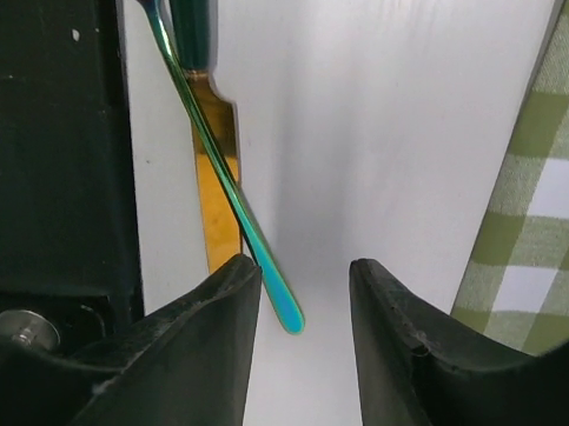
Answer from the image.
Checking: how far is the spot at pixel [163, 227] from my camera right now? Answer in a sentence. The camera sees the spot at pixel [163, 227] at a depth of 19.7 centimeters.
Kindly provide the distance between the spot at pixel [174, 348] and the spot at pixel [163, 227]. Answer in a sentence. Measured in 3D, the distance from the spot at pixel [174, 348] to the spot at pixel [163, 227] is 12.9 centimeters.
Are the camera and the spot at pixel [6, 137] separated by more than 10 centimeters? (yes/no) yes
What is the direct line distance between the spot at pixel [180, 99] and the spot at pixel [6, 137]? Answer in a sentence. Between the spot at pixel [180, 99] and the spot at pixel [6, 137], the distance is 7.1 centimeters.
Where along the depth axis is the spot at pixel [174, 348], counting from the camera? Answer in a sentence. From the viewpoint of this photo, the spot at pixel [174, 348] is 7.4 centimeters away.
